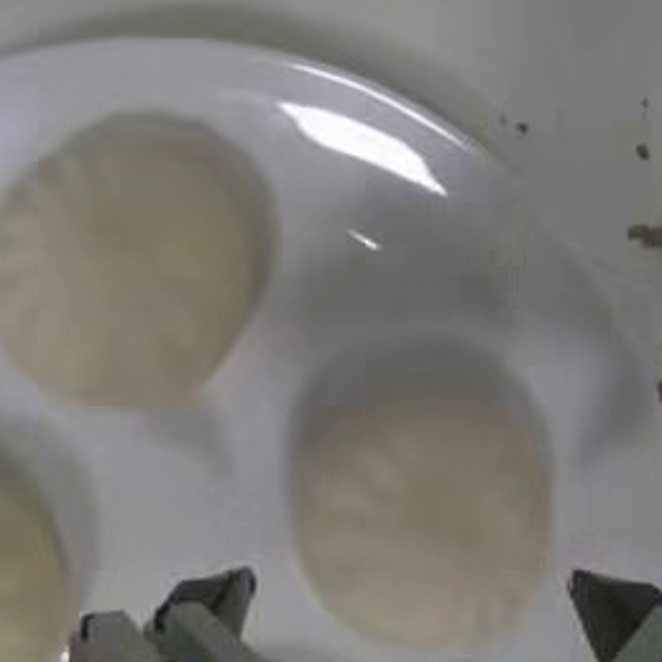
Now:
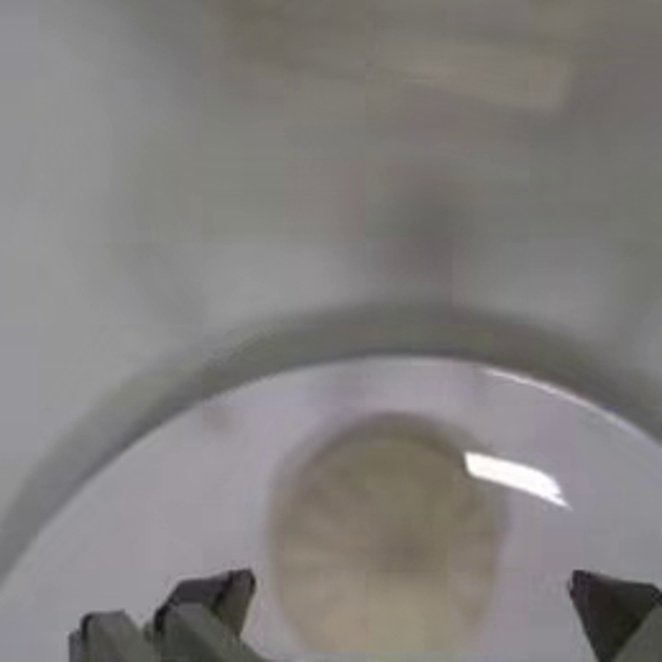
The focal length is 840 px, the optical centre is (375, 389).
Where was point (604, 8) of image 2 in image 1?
out of view
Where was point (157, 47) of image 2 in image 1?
out of view
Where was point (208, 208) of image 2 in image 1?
out of view
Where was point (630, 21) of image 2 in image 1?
out of view
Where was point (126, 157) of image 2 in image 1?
out of view
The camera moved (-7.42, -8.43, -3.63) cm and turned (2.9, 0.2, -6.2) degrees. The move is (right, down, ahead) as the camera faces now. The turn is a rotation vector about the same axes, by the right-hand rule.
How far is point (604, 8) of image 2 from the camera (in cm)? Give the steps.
Match in image 1: out of view, so can't triangulate
Depth ≈ 32.5 cm
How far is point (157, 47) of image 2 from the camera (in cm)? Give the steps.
Match in image 1: out of view, so can't triangulate
Depth ≈ 30.7 cm
